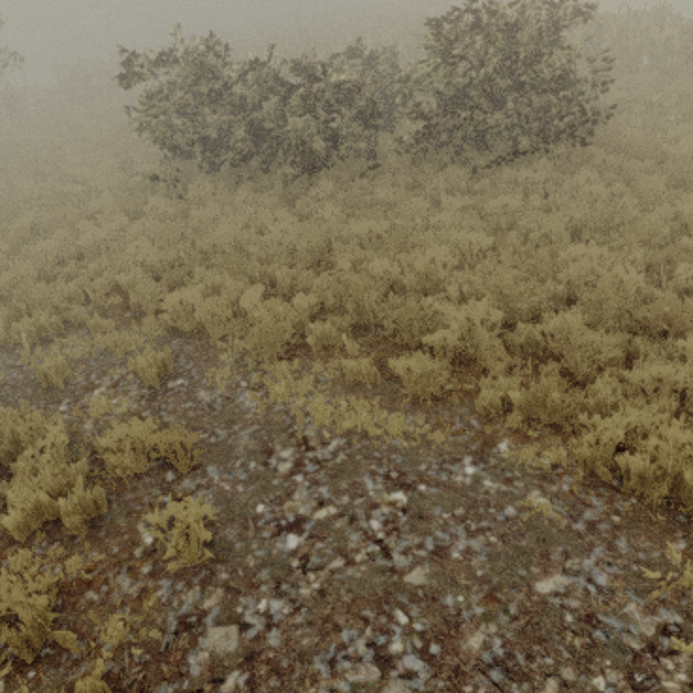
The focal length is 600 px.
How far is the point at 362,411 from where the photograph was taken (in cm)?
664

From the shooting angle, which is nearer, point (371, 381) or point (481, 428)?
point (481, 428)

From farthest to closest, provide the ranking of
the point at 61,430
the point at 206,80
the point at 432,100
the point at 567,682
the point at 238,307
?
the point at 206,80 > the point at 432,100 > the point at 238,307 > the point at 61,430 > the point at 567,682

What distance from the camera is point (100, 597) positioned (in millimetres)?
5159

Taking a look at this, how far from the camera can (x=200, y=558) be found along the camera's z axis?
5424mm

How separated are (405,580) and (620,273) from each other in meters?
4.77

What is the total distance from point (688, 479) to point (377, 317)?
4089 millimetres

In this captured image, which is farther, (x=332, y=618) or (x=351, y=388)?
(x=351, y=388)

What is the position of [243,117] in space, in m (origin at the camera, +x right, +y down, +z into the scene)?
(-2.39, -5.29, 13.21)

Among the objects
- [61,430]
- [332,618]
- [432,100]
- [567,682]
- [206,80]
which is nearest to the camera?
[567,682]

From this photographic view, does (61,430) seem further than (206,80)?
No

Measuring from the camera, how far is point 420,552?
5320mm

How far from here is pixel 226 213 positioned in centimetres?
1197

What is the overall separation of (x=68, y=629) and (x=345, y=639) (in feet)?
7.34

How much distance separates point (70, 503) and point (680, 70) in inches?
806

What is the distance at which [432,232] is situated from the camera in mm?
9891

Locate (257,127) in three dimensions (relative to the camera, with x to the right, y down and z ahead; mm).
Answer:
(-2140, -5209, 13601)

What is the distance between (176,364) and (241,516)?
9.76ft

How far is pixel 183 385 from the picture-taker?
7.65 meters

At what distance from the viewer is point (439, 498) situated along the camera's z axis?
5786mm

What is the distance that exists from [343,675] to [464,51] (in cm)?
1120

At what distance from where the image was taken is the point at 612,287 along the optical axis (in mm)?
8131
